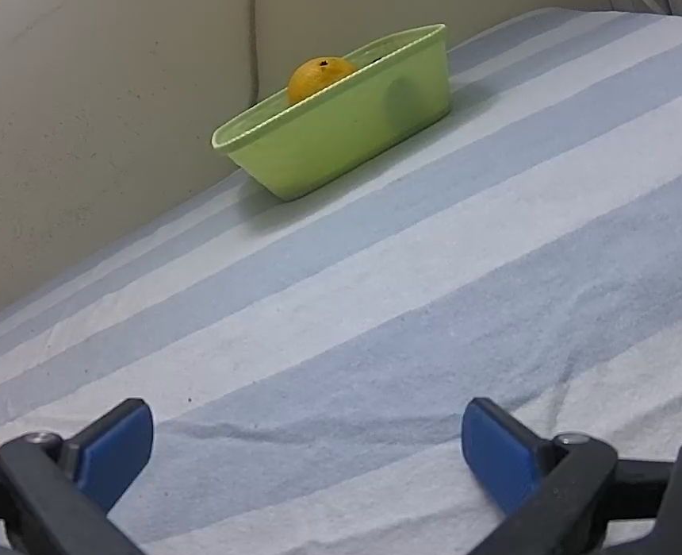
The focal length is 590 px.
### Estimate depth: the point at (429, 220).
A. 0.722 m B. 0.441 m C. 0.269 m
C.

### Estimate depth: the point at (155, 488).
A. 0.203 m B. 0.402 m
A.

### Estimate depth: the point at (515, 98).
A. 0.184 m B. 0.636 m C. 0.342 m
C.

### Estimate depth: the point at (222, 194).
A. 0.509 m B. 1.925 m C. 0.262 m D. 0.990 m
A.

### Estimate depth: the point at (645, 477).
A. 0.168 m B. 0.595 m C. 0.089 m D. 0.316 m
C.

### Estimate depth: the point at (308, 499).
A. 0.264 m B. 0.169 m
B.

